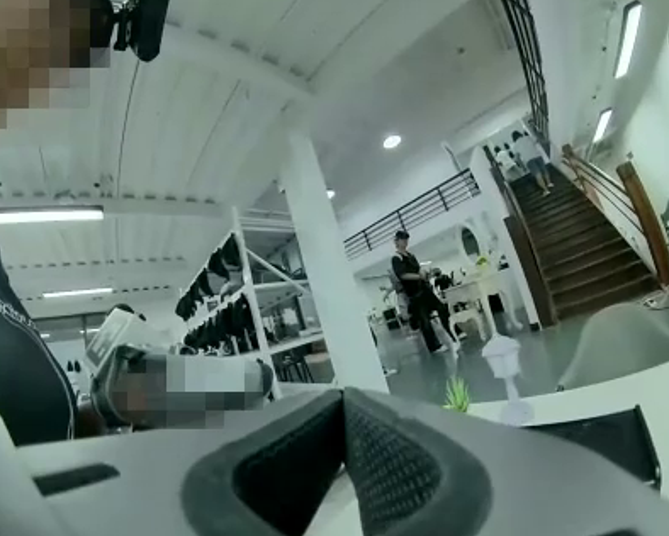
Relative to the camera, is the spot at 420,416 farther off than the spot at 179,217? No.
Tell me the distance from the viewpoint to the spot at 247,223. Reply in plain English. The spot at 247,223 has a depth from the camera of 1.66 m.
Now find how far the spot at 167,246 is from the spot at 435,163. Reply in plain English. From the spot at 435,163 to the spot at 167,246 it is 5.91 m.
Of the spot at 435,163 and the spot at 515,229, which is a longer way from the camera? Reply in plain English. Comparing the spot at 435,163 with the spot at 515,229, the object at greater depth is the spot at 435,163.
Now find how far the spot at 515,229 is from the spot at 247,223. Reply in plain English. The real-world distance between the spot at 247,223 and the spot at 515,229 is approximately 2.63 m.
